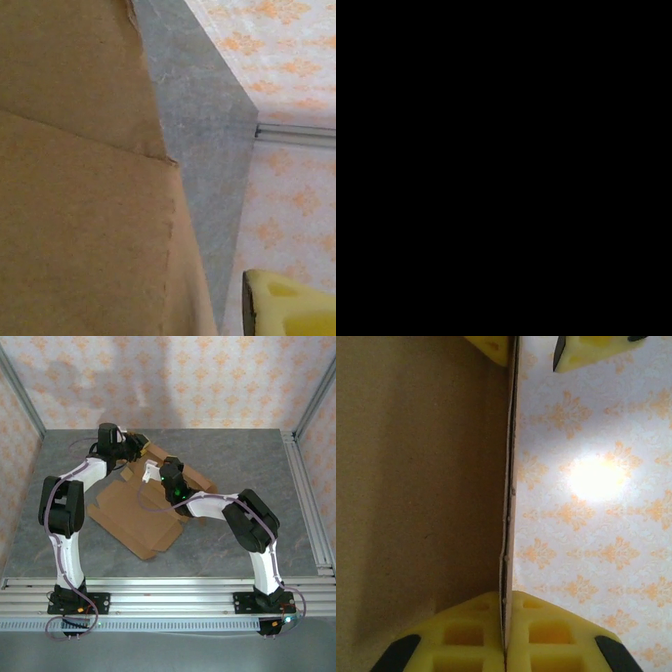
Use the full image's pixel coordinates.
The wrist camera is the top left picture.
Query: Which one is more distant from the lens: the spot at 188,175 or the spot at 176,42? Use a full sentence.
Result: Ranking the spot at 188,175 and the spot at 176,42 by depth, the farther comes out as the spot at 188,175.
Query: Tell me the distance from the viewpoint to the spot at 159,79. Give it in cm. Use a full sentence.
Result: The spot at 159,79 has a depth from the camera of 38.2 centimetres.
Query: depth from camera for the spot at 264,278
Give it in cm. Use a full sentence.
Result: Looking through the camera, the spot at 264,278 is about 7.6 centimetres away.
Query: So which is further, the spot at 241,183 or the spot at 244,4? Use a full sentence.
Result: Of the spot at 241,183 and the spot at 244,4, the camera is farther from the spot at 241,183.
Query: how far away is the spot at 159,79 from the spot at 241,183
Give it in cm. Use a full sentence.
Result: Taking depth into account, the spot at 241,183 and the spot at 159,79 are 33.5 centimetres apart.
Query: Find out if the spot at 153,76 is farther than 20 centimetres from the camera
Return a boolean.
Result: true
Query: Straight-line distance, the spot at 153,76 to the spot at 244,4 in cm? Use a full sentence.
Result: The spot at 244,4 lies at a distance from the spot at 153,76 of about 12.3 centimetres.
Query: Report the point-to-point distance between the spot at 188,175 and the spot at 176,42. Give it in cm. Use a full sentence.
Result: Taking depth into account, the spot at 188,175 and the spot at 176,42 are 15.5 centimetres apart.
